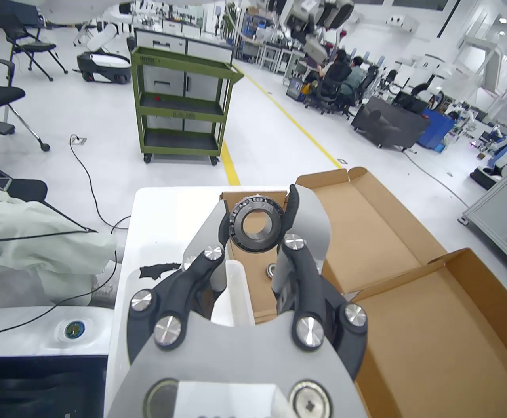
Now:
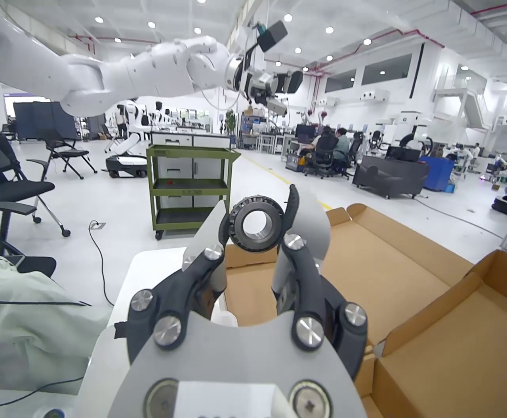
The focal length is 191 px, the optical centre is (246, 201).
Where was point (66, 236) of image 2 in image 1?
[46, 151]
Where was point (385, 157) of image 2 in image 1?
[392, 103]
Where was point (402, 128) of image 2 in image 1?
[419, 74]
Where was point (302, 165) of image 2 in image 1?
[304, 94]
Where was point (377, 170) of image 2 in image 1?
[380, 115]
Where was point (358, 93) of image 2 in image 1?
[386, 15]
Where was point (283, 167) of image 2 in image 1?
[283, 93]
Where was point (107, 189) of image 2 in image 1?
[82, 95]
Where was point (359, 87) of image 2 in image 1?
[388, 7]
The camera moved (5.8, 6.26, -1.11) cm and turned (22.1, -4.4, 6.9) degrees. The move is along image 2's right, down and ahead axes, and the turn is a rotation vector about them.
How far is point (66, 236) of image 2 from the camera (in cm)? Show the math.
In image 1: (46, 151)
Lens distortion: too large to triangulate
Depth: about 154.0 cm
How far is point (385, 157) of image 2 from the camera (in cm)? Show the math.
In image 1: (392, 103)
Lens distortion: too large to triangulate
Depth: about 360.2 cm
